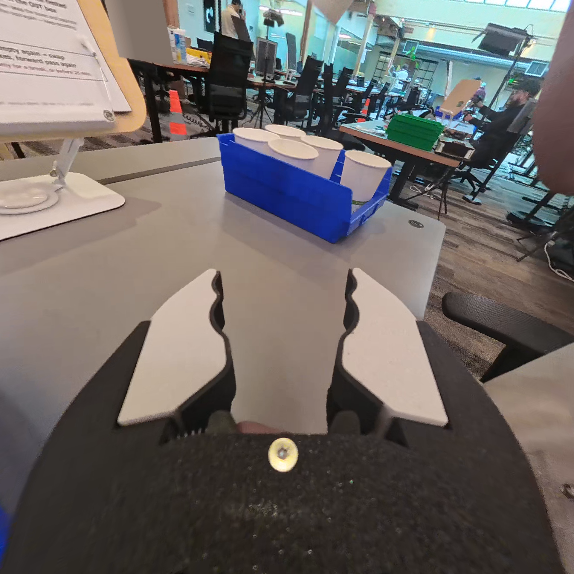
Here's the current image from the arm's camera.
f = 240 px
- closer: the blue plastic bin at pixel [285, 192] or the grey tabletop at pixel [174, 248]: the grey tabletop
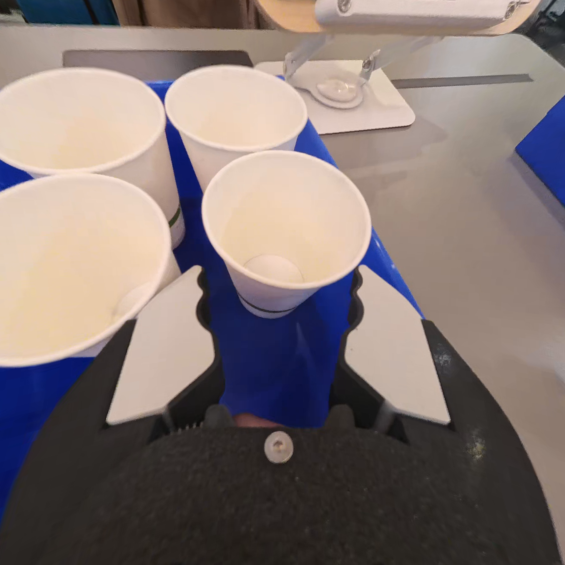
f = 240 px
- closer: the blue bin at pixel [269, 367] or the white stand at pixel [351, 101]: the blue bin
